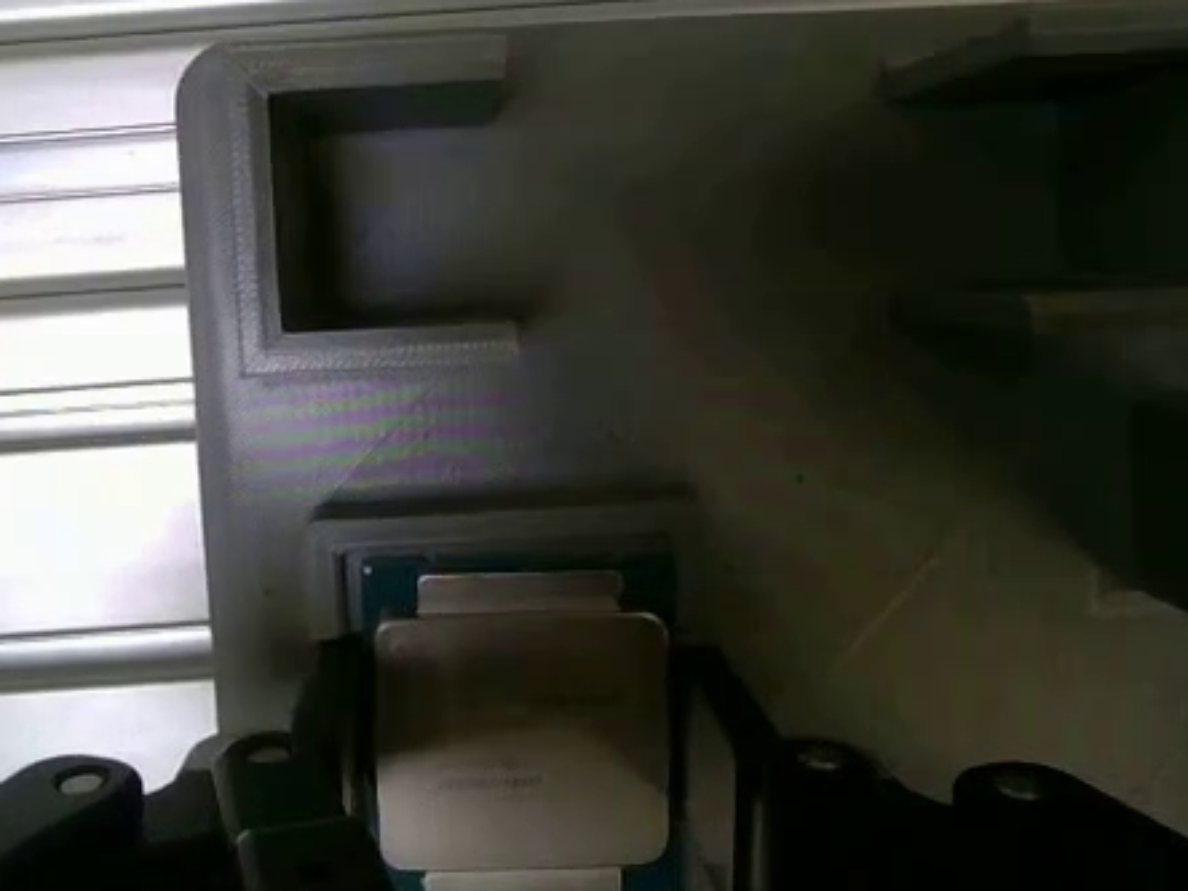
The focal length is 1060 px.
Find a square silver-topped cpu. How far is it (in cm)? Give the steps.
Location: (523, 723)
Endpoints: (521, 614), (521, 868)
Span in the image = 868 - 614 = 254 px
True span ≈ 3.6 cm
Depth = focal length · true span / span in the image = 1060 · 3.6 / 254 = 15.0 cm
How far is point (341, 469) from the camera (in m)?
0.157
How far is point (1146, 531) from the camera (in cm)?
15.6
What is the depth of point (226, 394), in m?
0.157
